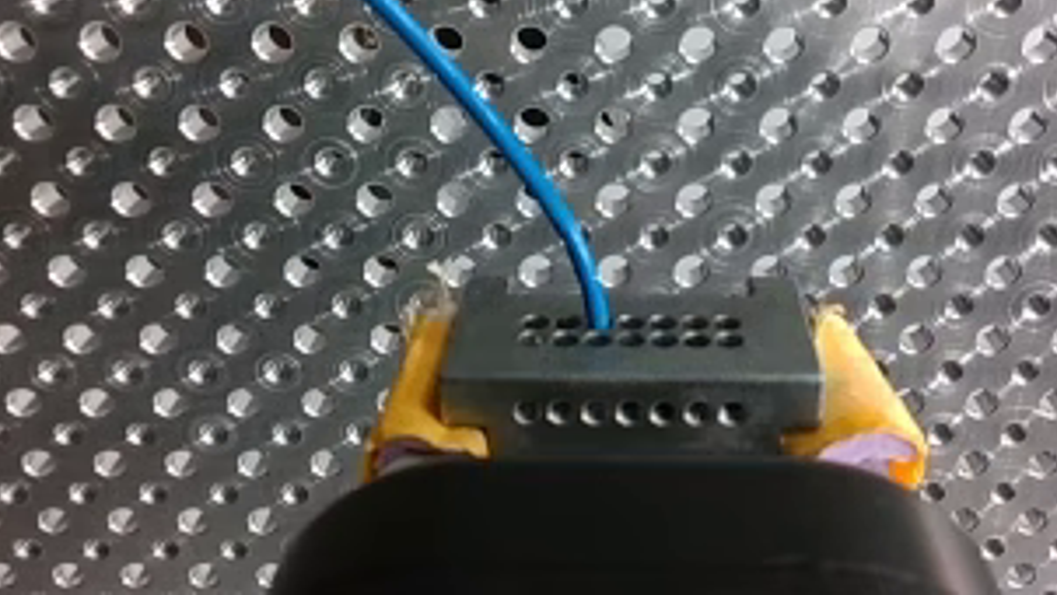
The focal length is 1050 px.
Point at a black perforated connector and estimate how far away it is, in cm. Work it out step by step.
Position in the image: (687, 383)
Opposite edges: (442, 369), (817, 369)
Apparent size = 817 - 442 = 375 px
True size ≈ 3.9 cm
Depth = focal length × true size / apparent size = 1050 × 3.9 / 375 = 10.9 cm
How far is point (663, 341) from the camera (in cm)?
11.6
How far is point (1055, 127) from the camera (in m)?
0.257
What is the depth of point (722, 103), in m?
0.254
